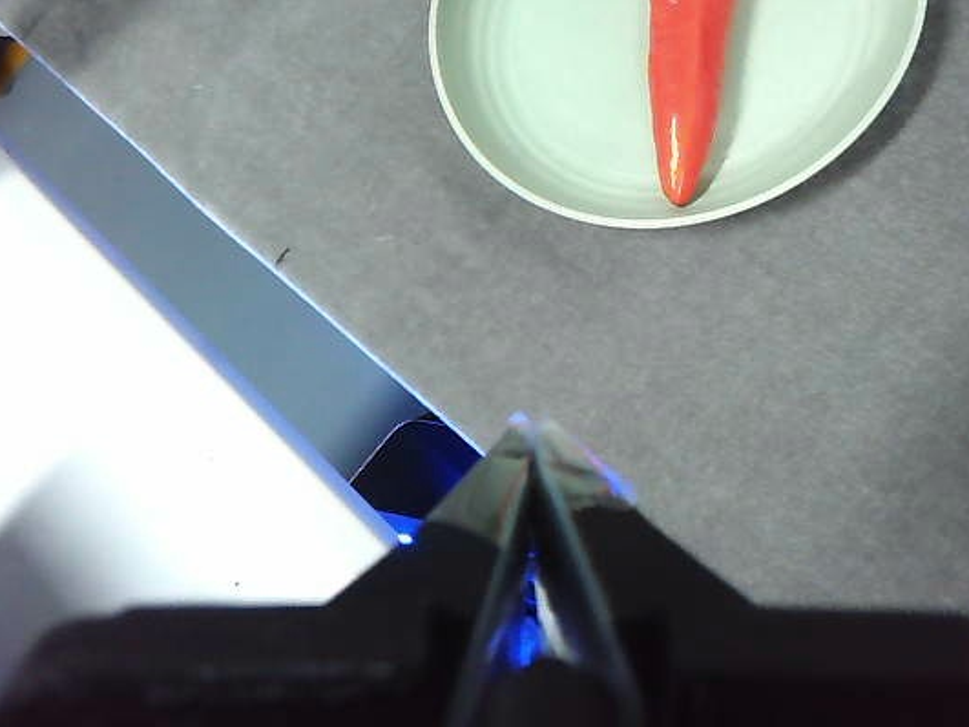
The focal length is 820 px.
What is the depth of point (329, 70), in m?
0.40
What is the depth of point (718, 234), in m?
0.33
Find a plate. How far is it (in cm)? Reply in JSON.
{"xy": [541, 53], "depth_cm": 37.0}
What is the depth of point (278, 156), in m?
0.39
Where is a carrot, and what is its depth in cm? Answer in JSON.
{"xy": [692, 15], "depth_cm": 31.9}
